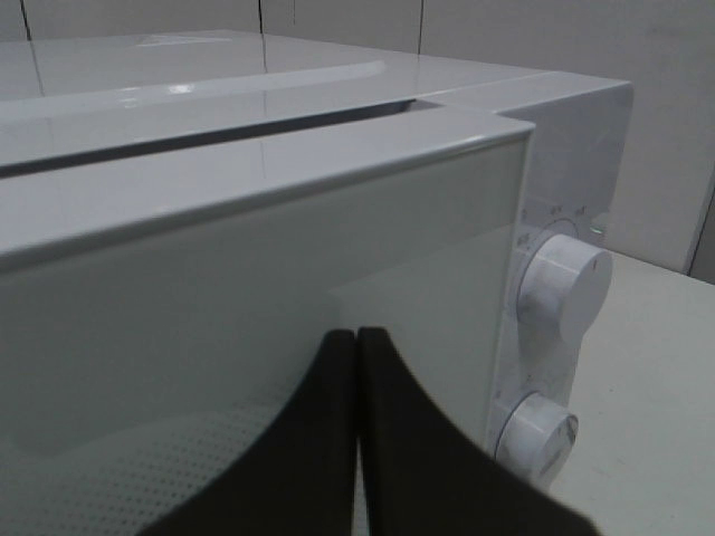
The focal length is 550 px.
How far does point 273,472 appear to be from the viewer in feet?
0.228

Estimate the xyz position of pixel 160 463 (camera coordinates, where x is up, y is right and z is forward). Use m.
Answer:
(-0.041, -0.036, 0.103)

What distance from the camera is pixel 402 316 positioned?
0.459 feet

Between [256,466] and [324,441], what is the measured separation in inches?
0.40

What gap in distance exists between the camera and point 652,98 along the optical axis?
1.932 feet

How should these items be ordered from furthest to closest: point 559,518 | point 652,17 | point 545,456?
1. point 652,17
2. point 545,456
3. point 559,518

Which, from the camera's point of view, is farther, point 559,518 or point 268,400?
point 268,400

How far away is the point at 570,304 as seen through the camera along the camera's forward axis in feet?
0.655

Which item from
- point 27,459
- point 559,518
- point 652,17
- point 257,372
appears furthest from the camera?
point 652,17

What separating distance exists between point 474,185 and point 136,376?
0.091 m

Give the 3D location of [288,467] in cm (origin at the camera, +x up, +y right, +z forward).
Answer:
(-2.9, -0.8, 7.1)

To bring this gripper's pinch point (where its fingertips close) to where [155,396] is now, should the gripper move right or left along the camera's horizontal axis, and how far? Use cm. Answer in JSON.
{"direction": "left", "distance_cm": 3.5}

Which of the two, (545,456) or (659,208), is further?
(659,208)

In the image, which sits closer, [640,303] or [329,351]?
[329,351]

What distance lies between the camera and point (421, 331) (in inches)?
5.87

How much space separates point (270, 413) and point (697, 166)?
2.002ft

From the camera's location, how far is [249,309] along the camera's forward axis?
0.105m

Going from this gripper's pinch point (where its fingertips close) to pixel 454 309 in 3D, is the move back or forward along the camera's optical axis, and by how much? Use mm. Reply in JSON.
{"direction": "forward", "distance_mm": 36}

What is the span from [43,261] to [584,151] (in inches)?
7.38

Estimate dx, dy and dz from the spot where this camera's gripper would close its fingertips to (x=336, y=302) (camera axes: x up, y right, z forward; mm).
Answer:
(19, -4, 0)

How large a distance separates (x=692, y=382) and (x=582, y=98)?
36.5cm

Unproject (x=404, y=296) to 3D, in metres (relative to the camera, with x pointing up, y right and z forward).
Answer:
(-0.013, 0.012, 0.137)

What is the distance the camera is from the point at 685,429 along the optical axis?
40.5 centimetres

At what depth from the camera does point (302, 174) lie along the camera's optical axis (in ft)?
0.352

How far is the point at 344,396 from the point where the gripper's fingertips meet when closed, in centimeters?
3.1

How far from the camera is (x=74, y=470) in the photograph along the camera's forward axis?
92 mm

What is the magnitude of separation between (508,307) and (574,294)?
0.023 metres
